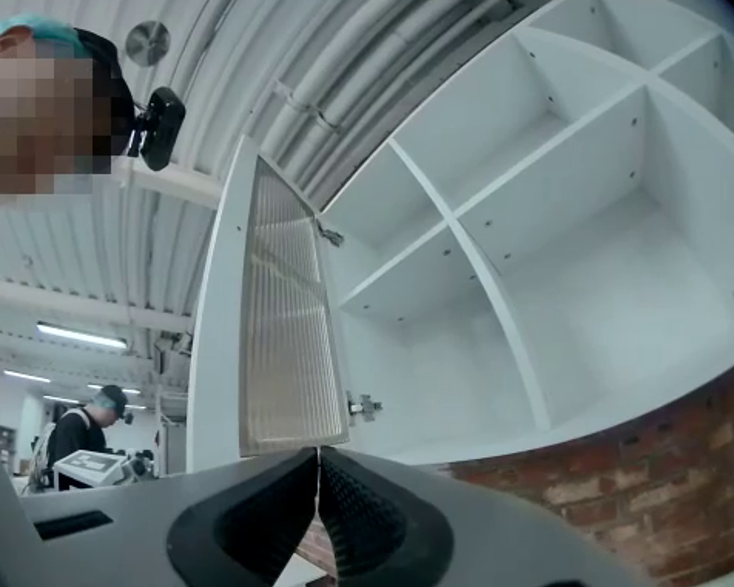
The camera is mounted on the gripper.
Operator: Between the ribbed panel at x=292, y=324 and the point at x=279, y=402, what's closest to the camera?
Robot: The closer one is the point at x=279, y=402.
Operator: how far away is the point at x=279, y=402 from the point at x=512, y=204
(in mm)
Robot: They're about 437 mm apart.
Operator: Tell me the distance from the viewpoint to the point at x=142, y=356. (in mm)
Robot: 2741 mm from the camera.
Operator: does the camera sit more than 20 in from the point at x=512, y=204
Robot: No.
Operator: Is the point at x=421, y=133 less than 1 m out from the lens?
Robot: Yes.
